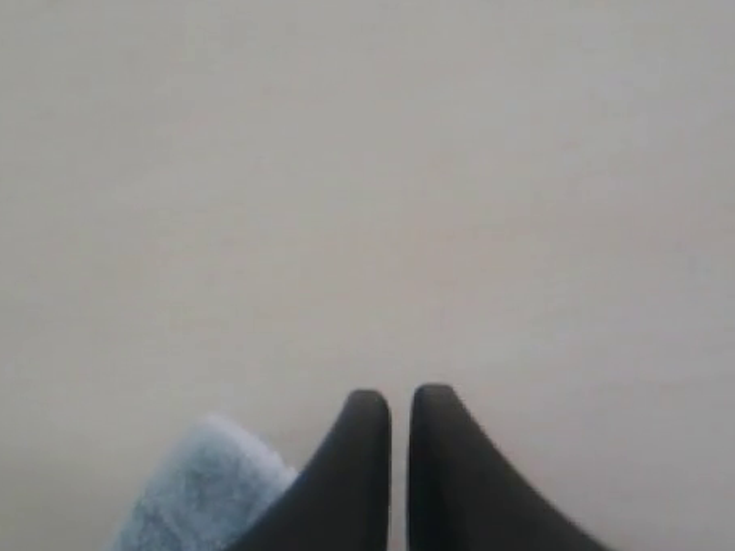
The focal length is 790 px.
Question: How far is the point at 144,406 from where the picture was taken?
Options: 13 inches | 6 inches | 4 inches | 9 inches
Answer: 6 inches

Question: Could you figure out which of the point at 381,168 and the point at 552,427 is farther away?
Options: the point at 381,168 | the point at 552,427
Answer: the point at 381,168

Question: Q: distance between the point at 303,239 and the point at 144,406?
Answer: 2 inches

